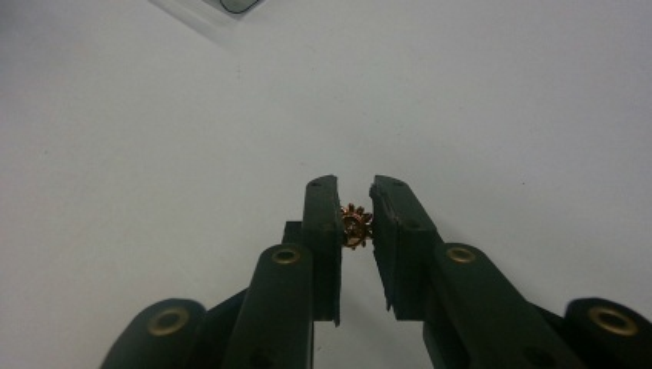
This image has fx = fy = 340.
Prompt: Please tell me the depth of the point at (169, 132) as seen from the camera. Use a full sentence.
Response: Relative to the camera, the point at (169, 132) sits at a depth of 19.3 centimeters.

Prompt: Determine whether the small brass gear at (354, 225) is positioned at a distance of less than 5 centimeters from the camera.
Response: No

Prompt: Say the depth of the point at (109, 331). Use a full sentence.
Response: Judging by eye, the point at (109, 331) is 14.5 centimeters from the camera.

